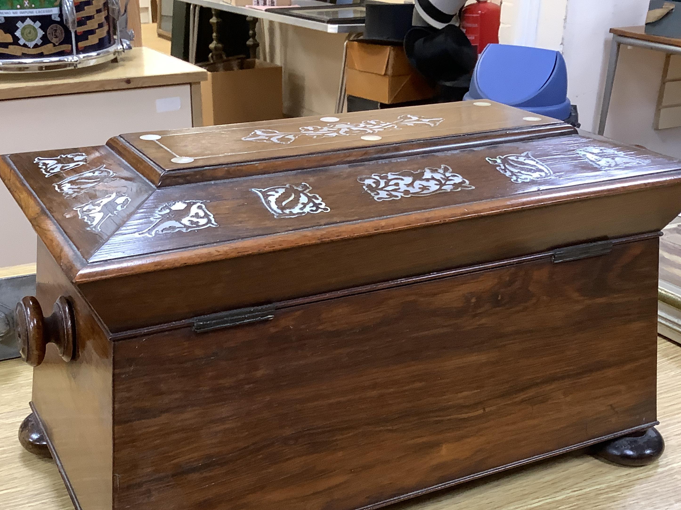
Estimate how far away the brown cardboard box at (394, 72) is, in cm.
250.2
